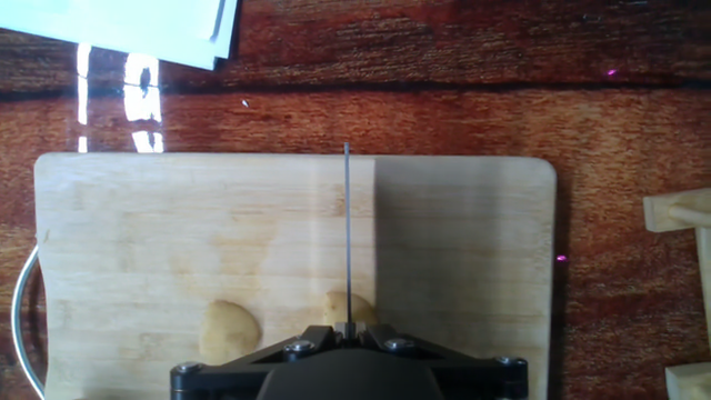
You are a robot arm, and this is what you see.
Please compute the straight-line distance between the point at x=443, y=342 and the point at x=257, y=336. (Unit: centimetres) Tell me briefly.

About 12.0 cm apart.

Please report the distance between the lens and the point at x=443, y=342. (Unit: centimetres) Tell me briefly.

About 31.8 cm from the camera.

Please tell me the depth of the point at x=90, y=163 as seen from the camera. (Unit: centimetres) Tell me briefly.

Close to 32.8 cm.

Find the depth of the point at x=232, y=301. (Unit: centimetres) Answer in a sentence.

The point at x=232, y=301 sits about 32.7 cm away.

